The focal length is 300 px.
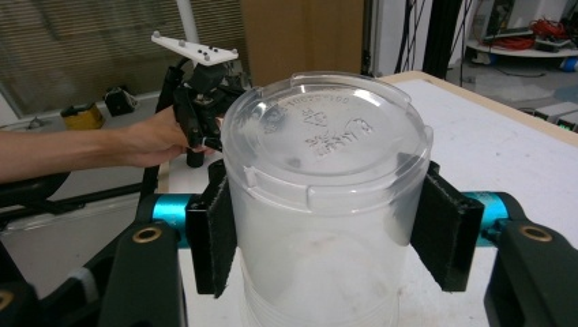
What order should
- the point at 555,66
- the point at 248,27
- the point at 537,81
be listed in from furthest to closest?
the point at 555,66
the point at 537,81
the point at 248,27

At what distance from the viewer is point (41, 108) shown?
6.678ft

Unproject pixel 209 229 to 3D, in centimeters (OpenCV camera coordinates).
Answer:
(-1.9, 1.6, 7.0)

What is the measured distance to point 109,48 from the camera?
198.1cm

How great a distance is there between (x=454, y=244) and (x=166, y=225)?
68mm

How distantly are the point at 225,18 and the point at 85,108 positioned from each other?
109.6 centimetres

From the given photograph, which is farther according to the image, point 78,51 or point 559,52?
point 559,52

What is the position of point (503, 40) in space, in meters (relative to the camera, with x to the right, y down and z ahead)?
(1.783, -1.021, 2.438)

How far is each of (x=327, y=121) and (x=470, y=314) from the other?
0.224m

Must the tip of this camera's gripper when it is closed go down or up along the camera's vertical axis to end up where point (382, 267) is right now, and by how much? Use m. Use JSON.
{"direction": "down", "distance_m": 0.022}

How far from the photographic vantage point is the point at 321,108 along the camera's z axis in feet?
0.277

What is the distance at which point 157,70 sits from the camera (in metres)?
2.171

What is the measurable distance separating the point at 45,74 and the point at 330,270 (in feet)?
8.332

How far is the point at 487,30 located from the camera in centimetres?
259.0

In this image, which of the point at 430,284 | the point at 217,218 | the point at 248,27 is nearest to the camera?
the point at 217,218

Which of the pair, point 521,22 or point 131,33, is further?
point 521,22

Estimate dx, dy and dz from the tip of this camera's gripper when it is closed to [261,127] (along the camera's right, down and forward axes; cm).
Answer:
(-1.6, -1.6, -3.3)

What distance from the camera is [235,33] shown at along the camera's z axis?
7.052 feet

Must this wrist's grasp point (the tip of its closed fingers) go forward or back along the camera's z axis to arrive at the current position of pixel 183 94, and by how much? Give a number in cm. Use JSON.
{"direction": "forward", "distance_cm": 23.0}

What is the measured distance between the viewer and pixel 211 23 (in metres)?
2.070

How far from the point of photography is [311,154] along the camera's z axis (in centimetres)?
7.2

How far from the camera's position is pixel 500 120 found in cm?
44.1

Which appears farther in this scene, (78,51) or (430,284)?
(78,51)

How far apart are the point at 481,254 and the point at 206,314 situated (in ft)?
0.792

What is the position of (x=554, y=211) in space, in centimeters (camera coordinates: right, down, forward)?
(26.0, 4.8, 28.9)

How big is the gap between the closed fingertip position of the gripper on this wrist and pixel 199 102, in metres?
0.266

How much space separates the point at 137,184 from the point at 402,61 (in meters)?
1.349
